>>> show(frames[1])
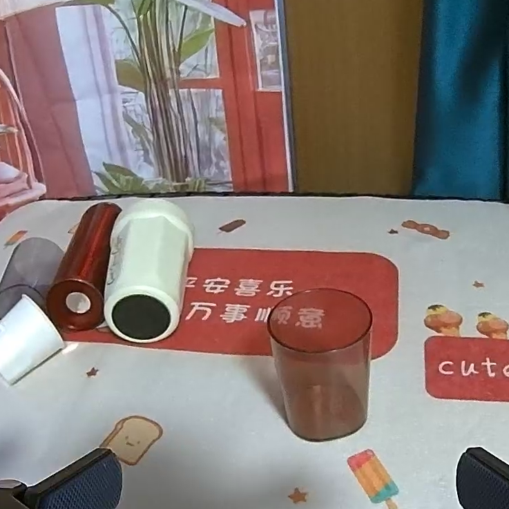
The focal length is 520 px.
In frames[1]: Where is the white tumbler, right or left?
left
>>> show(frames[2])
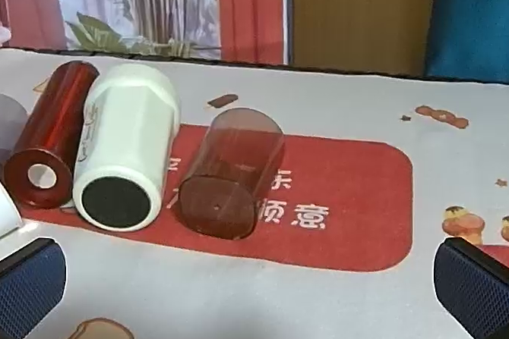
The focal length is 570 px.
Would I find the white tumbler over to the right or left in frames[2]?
left
